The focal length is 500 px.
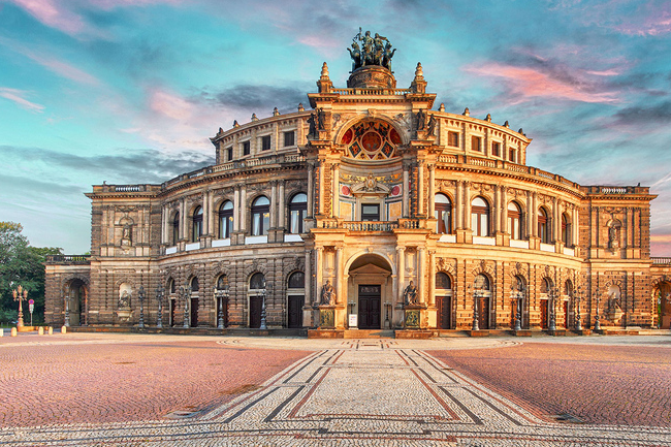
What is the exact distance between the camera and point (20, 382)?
47.0ft

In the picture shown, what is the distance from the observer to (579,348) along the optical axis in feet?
89.3

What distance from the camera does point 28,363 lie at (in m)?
18.9

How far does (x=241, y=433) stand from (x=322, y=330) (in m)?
26.8

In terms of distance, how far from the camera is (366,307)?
1653 inches

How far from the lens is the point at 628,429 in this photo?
347 inches

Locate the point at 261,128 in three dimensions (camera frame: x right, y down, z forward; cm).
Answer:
(-734, -950, 5063)

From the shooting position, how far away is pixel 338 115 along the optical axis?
39965mm

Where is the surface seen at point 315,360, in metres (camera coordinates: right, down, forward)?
(-0.79, 5.42, 19.68)

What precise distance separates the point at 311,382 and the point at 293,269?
3030 centimetres

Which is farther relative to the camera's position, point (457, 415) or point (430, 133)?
point (430, 133)

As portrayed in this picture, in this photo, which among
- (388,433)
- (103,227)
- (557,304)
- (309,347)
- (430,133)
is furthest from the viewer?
(103,227)

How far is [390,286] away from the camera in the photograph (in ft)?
137

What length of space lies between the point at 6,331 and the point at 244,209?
28.2 meters

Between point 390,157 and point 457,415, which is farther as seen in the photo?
point 390,157

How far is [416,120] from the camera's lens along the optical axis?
38982 millimetres

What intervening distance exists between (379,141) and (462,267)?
13.0 m

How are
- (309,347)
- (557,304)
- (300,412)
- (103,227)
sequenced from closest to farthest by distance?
1. (300,412)
2. (309,347)
3. (557,304)
4. (103,227)

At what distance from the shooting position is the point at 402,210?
38868 mm

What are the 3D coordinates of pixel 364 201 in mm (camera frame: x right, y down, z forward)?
(2496, -1827, 42016)

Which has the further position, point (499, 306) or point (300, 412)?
point (499, 306)

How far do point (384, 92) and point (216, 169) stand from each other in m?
18.5

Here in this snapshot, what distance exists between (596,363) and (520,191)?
29.1 metres
